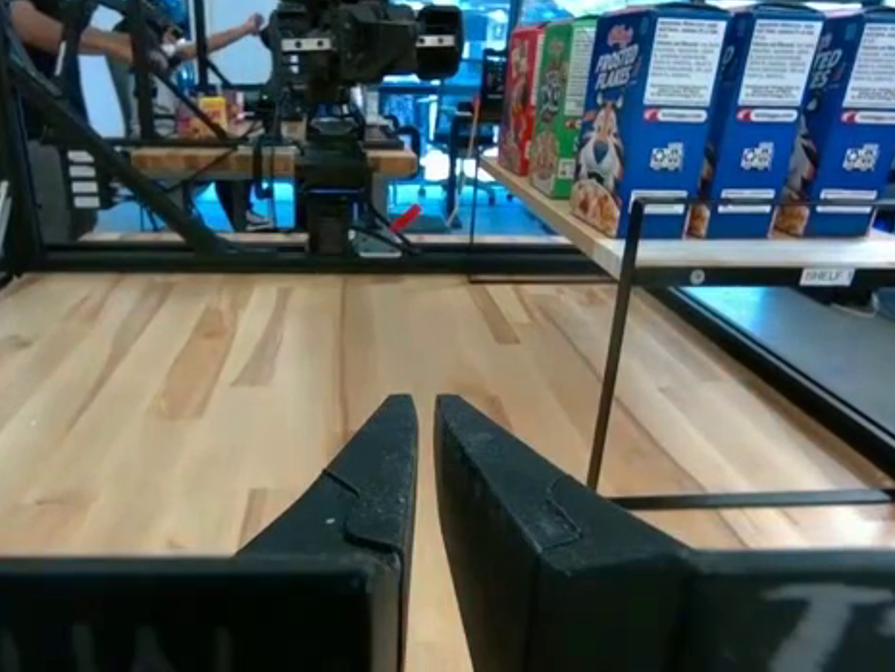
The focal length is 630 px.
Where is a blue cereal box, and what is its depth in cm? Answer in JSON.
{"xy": [657, 54], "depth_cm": 31.5}
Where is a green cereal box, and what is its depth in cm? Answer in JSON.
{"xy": [570, 33], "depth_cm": 42.7}
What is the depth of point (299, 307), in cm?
55.1
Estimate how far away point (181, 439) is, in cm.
37.5
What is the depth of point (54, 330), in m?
0.506
